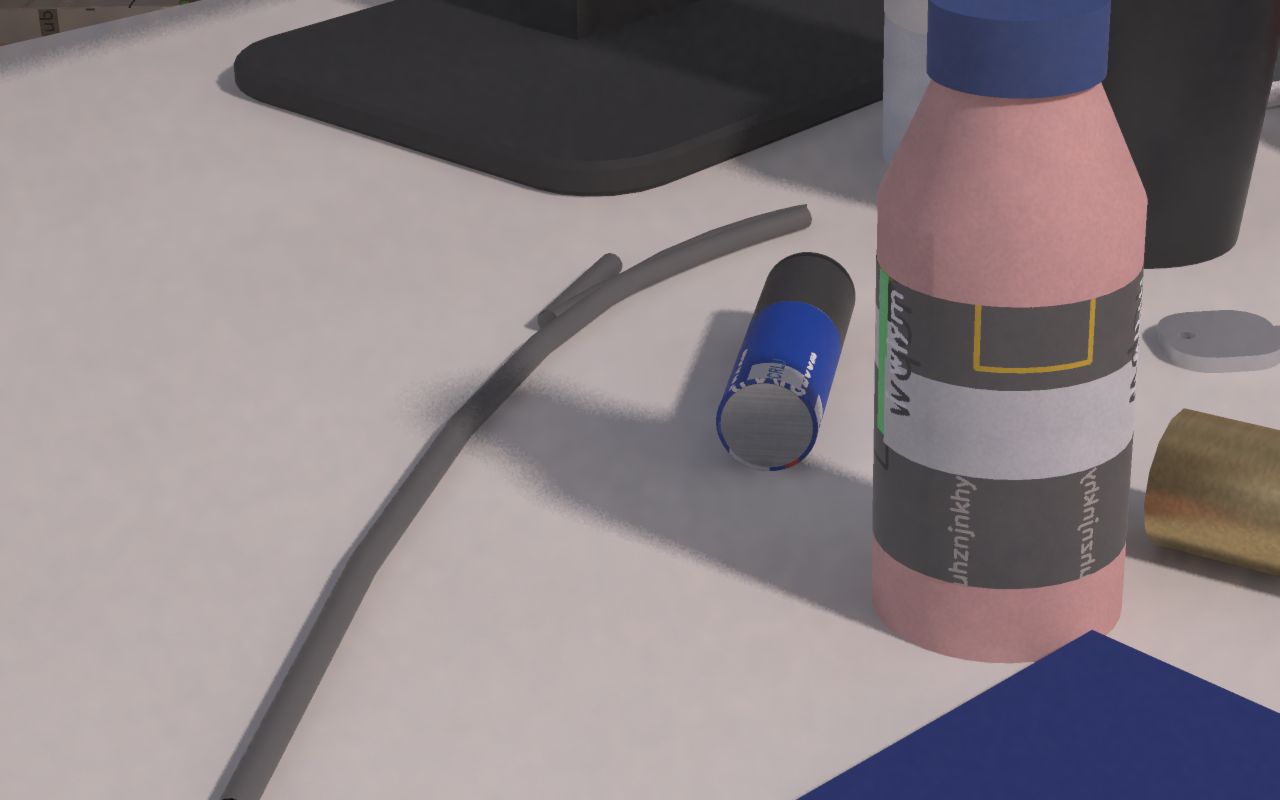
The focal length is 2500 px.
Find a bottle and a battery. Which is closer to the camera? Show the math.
Bottle: pixel (1006, 338), depth ~ 41.5 cm
Battery: pixel (787, 363), depth ~ 51.0 cm
Depths: 41.5 < 51.0
Closer: bottle
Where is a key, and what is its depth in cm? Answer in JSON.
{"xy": [1219, 341], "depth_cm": 55.6}
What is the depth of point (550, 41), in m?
0.76
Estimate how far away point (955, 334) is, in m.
0.42
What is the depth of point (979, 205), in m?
0.41
